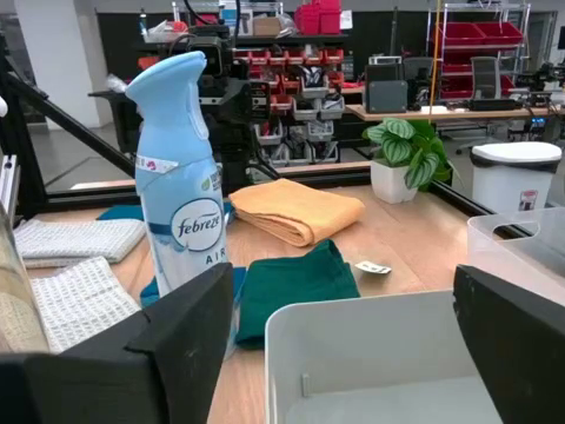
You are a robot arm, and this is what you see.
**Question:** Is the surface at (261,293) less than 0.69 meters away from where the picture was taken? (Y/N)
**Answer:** Y.

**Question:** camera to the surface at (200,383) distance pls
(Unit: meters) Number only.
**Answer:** 0.084

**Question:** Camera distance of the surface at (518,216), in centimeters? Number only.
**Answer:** 39.6

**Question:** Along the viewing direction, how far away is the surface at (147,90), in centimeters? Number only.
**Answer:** 25.4

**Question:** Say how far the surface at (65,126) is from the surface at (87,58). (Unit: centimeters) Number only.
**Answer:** 484.8

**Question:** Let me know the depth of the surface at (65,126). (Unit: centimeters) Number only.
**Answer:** 68.3

